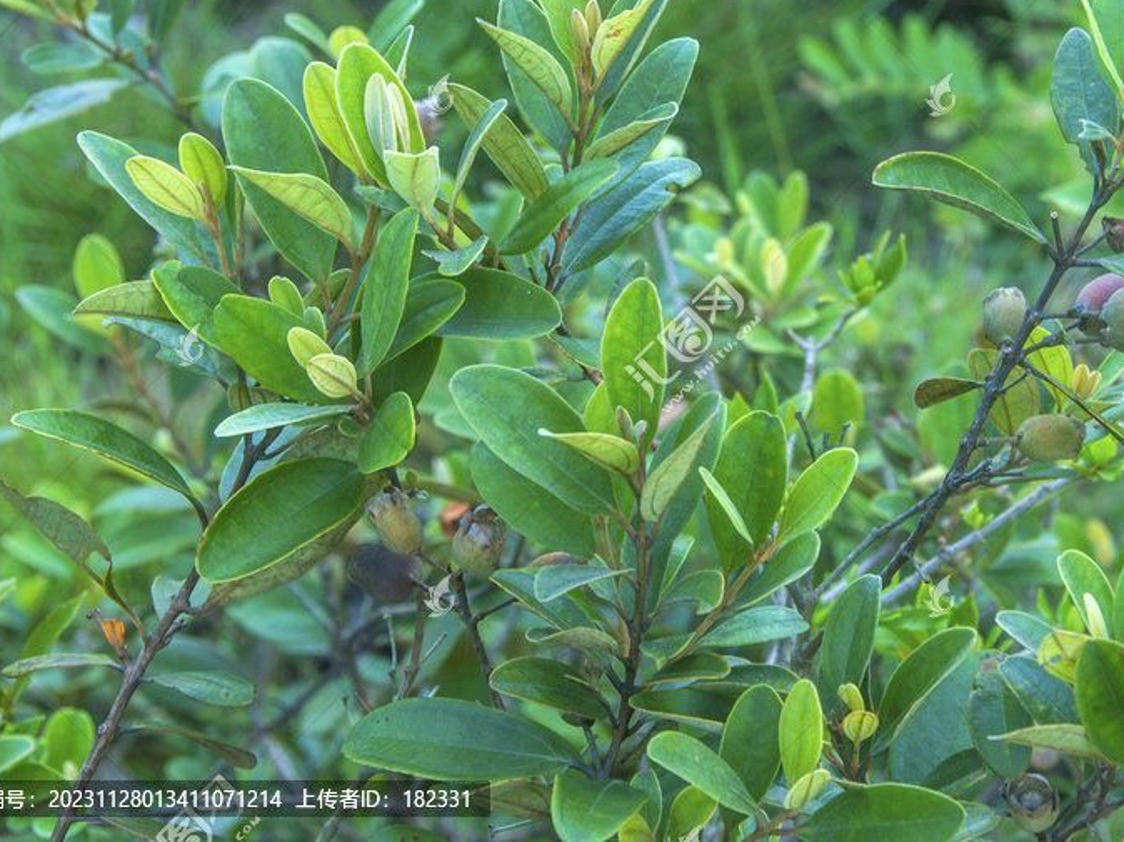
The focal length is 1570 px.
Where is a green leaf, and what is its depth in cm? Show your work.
Position in the image: (456, 742)
Edge pixels: (349, 732), (577, 752)
Span in the image = √((577 - 349)² + (752 - 732)²) = 229 px
Physical span ≈ 4.9 cm
Distance from the camera = focal length · physical span / span in the image = 1570 · 4.9 / 229 = 33.6 cm
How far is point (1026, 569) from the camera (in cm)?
46.2
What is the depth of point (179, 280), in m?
0.332
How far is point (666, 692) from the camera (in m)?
0.342
